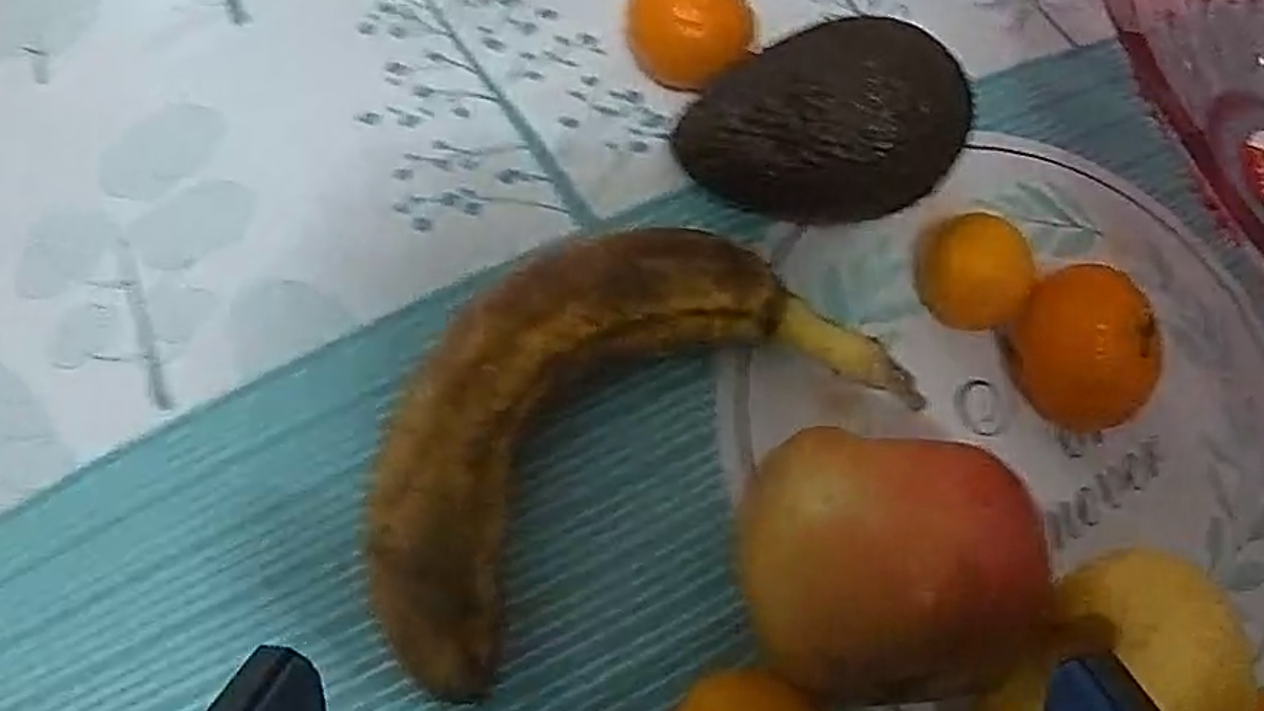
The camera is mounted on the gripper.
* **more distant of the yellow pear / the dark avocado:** the dark avocado
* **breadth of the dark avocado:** 53mm
